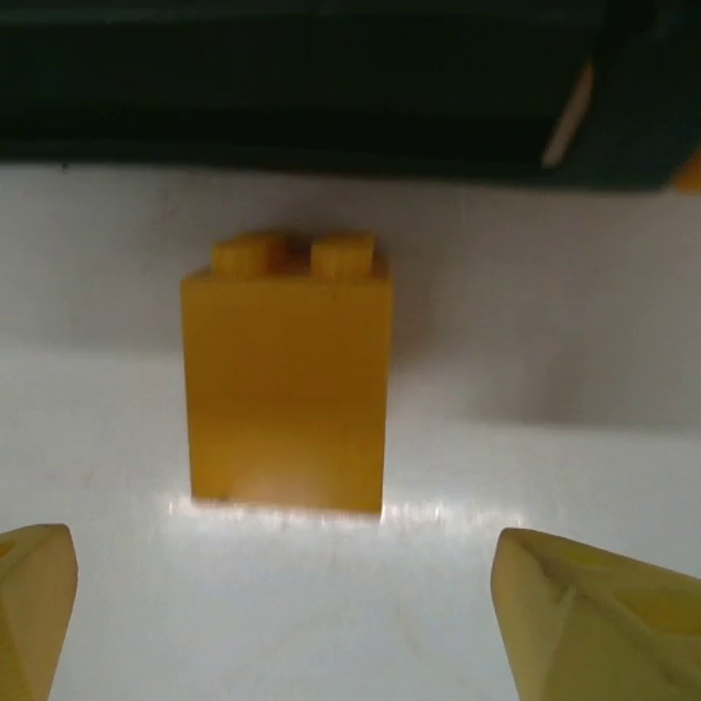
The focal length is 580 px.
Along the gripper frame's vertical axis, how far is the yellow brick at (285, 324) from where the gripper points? 1.4 in up
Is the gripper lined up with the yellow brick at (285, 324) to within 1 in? nope
